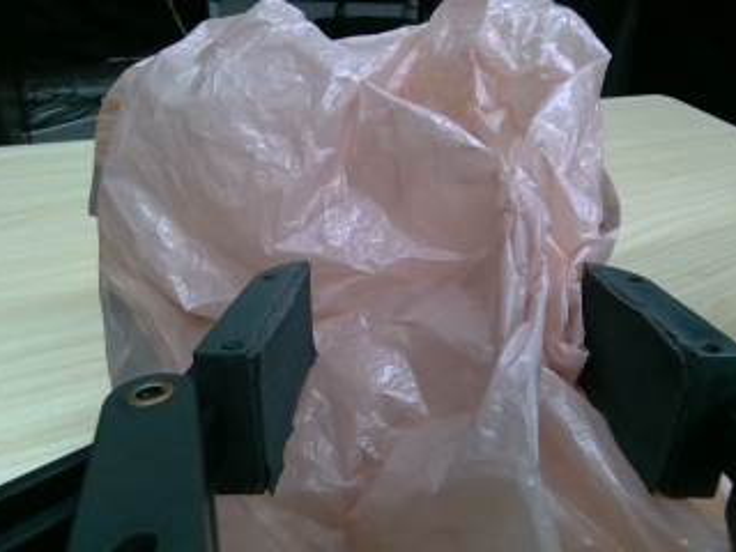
Which is farther out, the surface at (711, 155) or the surface at (86, 242)?
surface at (711, 155)
Depth to the surface at (67, 102), please. [metres] Digits only.
1.905
I'd like the distance from the camera to the surface at (5, 77). [metres] Digits only.
1.546
How far back from the lens is the surface at (647, 152), in metres? Digits only.
0.511
whats closer to the camera the surface at (677, 120) or the surface at (70, 102)
surface at (677, 120)
What distance separates the surface at (86, 242) from the surface at (677, 120), in metres? Digits only.
0.647
